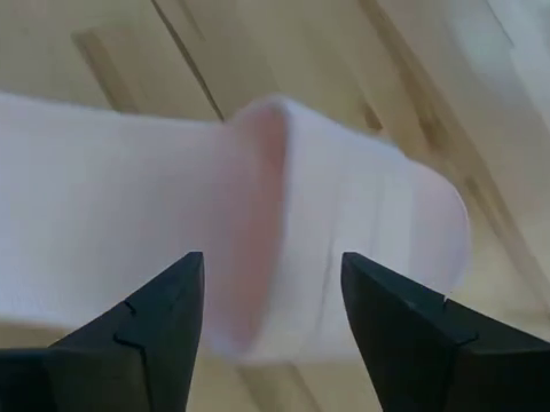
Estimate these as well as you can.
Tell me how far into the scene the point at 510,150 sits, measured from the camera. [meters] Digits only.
0.260

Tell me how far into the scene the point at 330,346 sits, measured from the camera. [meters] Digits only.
0.136

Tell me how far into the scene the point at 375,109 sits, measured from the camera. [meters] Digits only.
0.221

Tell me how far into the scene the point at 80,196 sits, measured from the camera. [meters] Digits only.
0.136

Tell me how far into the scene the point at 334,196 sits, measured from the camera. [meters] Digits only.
0.135

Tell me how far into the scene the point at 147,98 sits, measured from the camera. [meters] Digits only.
0.170

